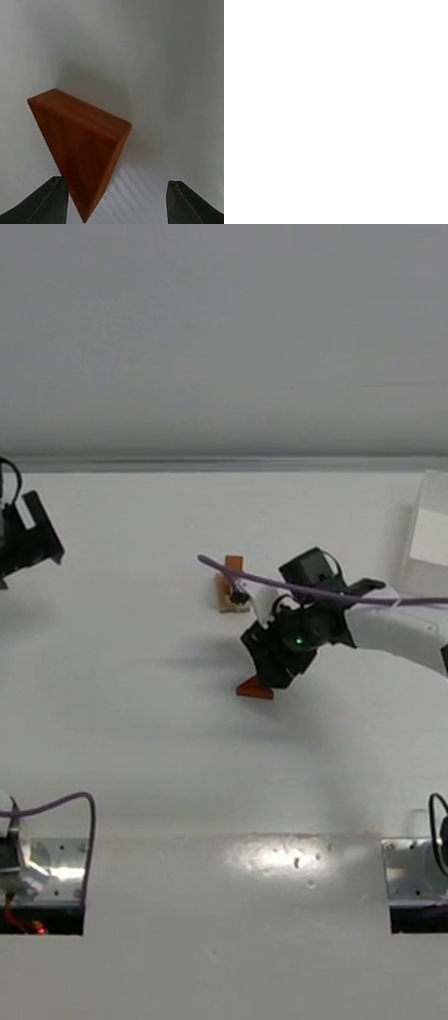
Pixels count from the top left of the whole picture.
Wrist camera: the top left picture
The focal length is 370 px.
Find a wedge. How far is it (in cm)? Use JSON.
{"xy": [81, 147], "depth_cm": 14.8}
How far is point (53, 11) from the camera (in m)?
0.165
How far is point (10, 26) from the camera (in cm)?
17.2
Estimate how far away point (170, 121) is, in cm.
16.7
